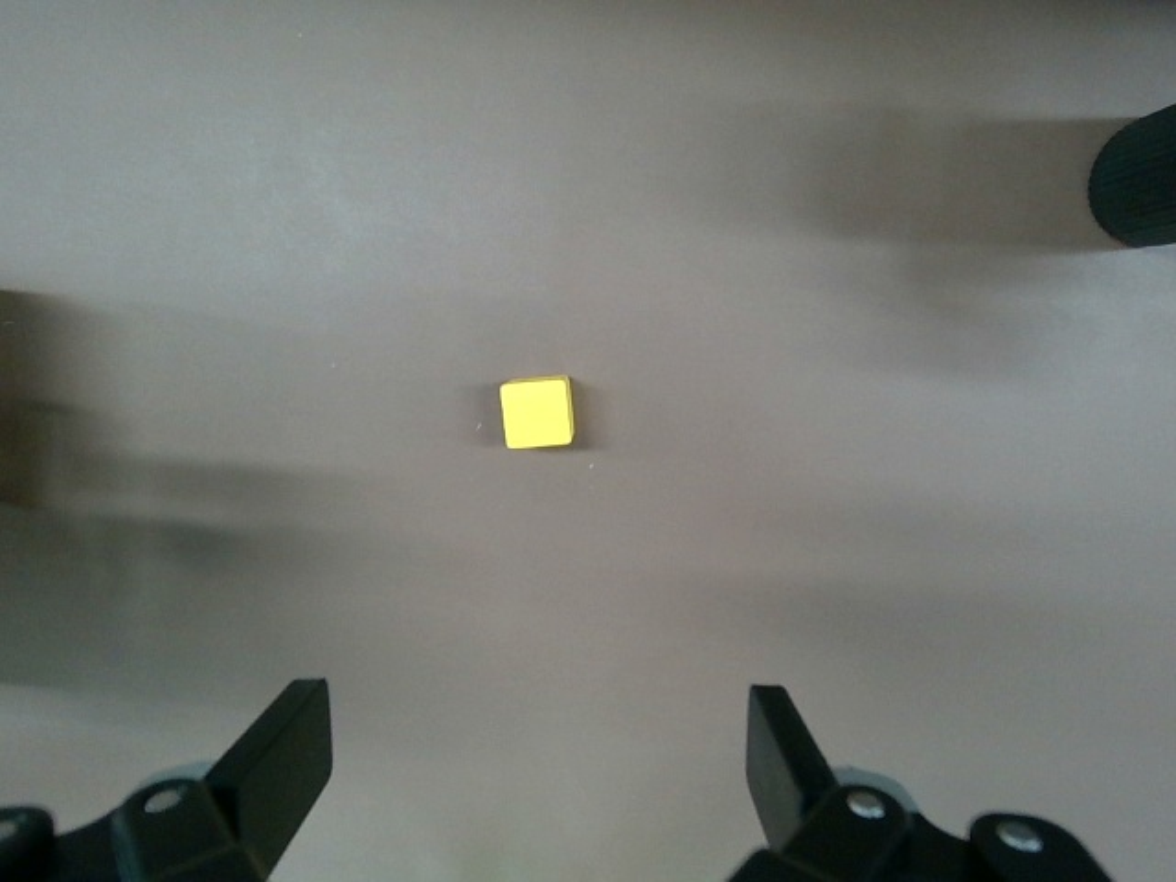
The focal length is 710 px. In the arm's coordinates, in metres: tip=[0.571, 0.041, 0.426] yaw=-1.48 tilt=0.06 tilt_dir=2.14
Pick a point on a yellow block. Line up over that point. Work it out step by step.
Yellow block: at (535, 410)
Where the gripper would land: (602, 441)
Offset right in the image ≈ -0.048 m
Offset up in the image ≈ 0.031 m
Image right, in the arm's axes = (cos(yaw), sin(yaw)) = (cos(-1.48), sin(-1.48)) = (0.091, -0.996)
Image up, in the arm's axes = (-sin(yaw), cos(yaw)) = (0.996, 0.091)
Move = offset right * image right + offset up * image up = -0.048 * (0.091, -0.996) + 0.031 * (0.996, 0.091) = (0.027, 0.051) m
New position = tip + move = (0.571, 0.041) + (0.027, 0.051) = (0.598, 0.092) m
Length of the move = sqrt(0.027^2 + 0.051^2) = 0.058 m
Lined up to begin with (within 0.02 m)? 0.058 >= 0.02, so no
